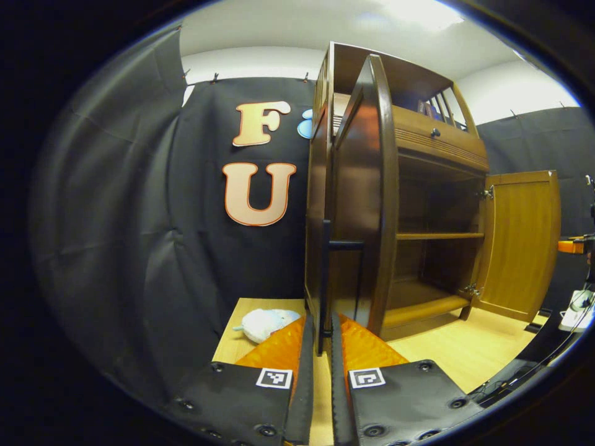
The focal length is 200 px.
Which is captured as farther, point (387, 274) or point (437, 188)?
point (437, 188)

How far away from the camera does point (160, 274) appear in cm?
67.1

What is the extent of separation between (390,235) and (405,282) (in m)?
0.839

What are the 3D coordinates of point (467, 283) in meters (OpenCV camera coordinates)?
(0.618, 0.254, 0.496)

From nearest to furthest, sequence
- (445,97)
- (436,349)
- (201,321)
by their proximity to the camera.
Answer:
(436,349), (445,97), (201,321)

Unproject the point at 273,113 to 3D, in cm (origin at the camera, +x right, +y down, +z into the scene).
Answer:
(-13.7, -61.5, 83.8)

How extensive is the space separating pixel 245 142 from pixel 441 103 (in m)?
0.986

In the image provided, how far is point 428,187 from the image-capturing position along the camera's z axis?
2.536 feet

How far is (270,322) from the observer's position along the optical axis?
0.492m

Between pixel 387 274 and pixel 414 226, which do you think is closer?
pixel 387 274

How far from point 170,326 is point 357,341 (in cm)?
93.5

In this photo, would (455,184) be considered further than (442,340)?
Yes

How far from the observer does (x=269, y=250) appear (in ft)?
2.951

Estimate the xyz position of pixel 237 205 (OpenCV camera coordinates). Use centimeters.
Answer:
(-27.5, -9.1, 86.6)

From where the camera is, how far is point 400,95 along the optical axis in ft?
2.388

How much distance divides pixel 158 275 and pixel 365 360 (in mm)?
876

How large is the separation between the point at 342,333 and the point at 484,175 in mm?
727

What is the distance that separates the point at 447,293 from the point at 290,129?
1086 millimetres

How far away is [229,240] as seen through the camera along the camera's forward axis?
89.0 cm

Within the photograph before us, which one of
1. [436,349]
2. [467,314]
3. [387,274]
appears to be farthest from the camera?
[467,314]

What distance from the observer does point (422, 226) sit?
0.796 m

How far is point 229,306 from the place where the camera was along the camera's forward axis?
3.057 feet

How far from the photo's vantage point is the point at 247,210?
0.867m
